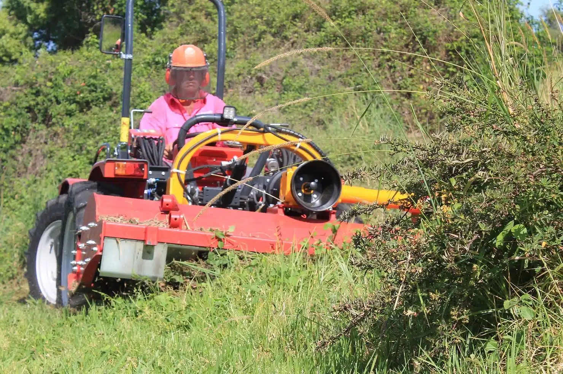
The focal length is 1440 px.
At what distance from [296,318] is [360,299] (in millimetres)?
1502

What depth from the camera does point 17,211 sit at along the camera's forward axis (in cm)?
1986

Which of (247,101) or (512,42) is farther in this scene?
(247,101)

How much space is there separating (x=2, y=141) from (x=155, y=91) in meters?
3.59

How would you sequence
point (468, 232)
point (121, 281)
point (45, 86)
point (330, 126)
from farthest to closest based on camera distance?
point (45, 86) > point (330, 126) > point (121, 281) > point (468, 232)

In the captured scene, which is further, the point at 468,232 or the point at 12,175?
the point at 12,175

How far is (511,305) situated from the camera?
209 inches

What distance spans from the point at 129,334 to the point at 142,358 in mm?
957

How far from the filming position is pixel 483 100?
222 inches

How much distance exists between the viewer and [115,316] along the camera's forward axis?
934 centimetres

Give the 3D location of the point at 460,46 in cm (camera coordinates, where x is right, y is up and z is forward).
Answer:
(265, 208, 2130)

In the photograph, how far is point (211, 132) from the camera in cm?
1059

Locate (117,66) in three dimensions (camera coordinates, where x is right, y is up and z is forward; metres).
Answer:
(-3.17, 2.32, 27.73)

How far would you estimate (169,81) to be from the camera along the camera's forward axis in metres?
13.4

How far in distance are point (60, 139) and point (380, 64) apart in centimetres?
545

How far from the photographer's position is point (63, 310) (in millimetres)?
10289

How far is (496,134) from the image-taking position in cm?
539

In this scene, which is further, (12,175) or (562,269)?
(12,175)

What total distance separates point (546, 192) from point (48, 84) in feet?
68.7

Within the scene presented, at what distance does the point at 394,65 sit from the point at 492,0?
17.0 metres

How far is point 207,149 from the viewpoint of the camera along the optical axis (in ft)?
38.5

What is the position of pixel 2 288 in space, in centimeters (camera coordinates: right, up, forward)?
(-291, -106, 1502)

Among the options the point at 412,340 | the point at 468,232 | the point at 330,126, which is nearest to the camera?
the point at 468,232
